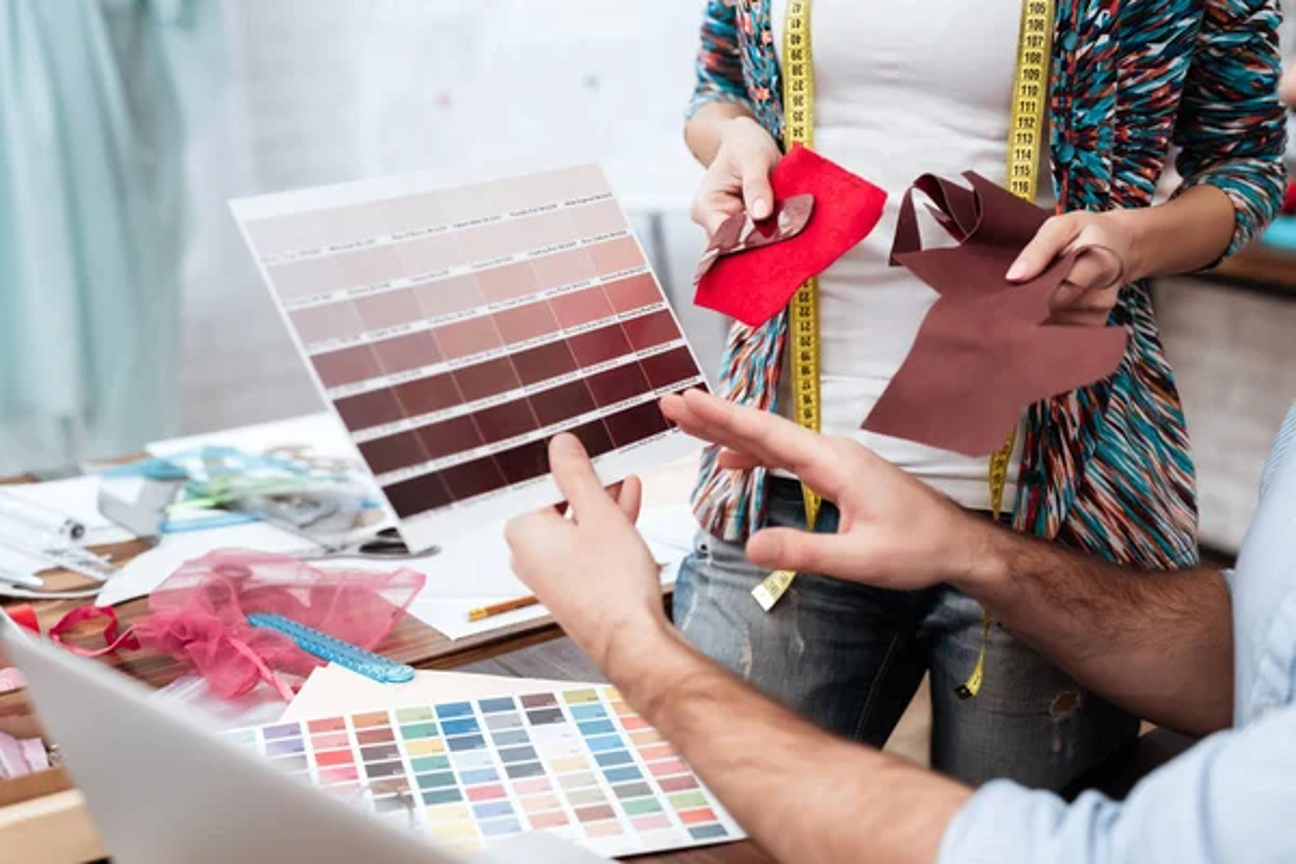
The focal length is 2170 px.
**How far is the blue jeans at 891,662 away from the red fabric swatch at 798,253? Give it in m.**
It's about 0.38 m.

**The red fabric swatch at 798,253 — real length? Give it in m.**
0.13 m.

